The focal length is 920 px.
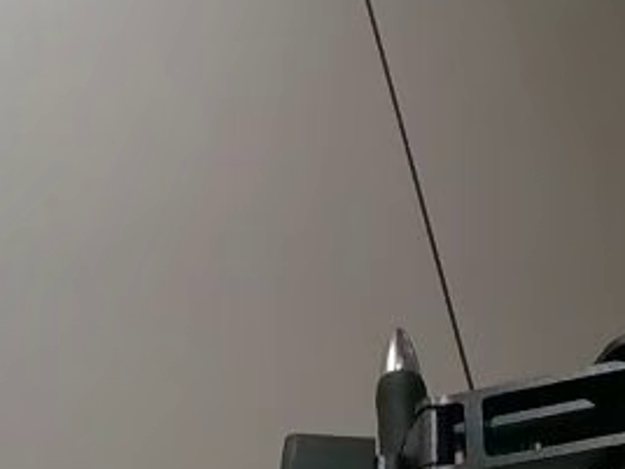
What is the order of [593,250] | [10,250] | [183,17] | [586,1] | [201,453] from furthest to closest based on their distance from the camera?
1. [586,1]
2. [593,250]
3. [183,17]
4. [201,453]
5. [10,250]

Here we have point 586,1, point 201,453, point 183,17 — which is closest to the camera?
point 201,453

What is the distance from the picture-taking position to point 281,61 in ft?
1.828

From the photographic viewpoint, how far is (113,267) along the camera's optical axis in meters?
0.447

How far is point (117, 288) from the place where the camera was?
0.445 m

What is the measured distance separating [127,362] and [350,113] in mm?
230

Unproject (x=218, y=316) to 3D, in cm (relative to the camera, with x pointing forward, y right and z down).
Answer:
(47.8, -4.8, 4.2)

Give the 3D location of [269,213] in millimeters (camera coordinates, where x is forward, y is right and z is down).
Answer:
(520, -24, -12)

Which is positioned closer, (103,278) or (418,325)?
(103,278)

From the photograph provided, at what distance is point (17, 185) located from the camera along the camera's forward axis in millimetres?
427

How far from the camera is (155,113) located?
48.7 centimetres

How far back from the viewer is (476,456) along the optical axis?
157 millimetres

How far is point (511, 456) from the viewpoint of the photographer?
0.156 meters

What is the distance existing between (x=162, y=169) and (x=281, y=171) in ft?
0.261

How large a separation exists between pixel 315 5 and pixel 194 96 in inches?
5.08

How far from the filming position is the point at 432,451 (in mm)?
160

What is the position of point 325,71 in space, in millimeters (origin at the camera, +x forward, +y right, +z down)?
(580, 8, -102)

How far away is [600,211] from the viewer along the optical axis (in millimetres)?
750

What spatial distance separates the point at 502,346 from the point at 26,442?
0.337 metres

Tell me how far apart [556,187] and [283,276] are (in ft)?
0.976

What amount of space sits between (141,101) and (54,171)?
66 millimetres

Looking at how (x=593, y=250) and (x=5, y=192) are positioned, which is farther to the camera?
(x=593, y=250)

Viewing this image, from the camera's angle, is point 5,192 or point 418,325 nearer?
point 5,192
